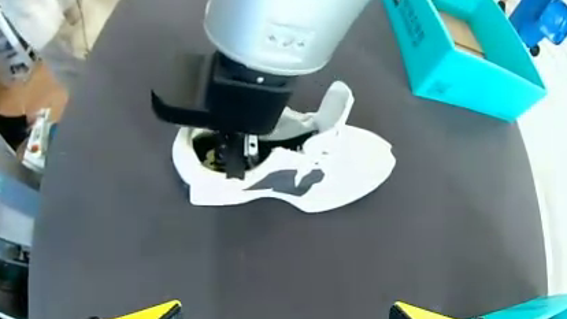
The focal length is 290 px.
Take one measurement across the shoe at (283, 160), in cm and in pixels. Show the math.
Physical size ≈ 25.1 cm
Edges: (190, 188), (373, 133)
Apparent size = √((373 - 190)² + (188 - 133)²) = 191 px
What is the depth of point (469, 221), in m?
0.426
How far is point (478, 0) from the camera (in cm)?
51.9
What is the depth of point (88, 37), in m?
0.811
